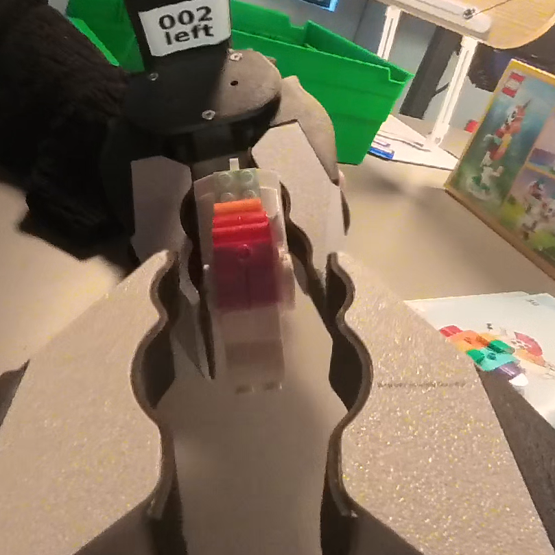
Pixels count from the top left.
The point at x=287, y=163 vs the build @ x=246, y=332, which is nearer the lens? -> the build @ x=246, y=332
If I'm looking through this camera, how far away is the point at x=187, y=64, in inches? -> 10.5 in
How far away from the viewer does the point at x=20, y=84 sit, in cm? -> 35.0 cm
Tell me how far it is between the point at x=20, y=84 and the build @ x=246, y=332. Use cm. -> 28.9 cm
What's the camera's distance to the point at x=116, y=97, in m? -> 0.351 m
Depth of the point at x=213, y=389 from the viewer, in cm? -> 24.5 cm
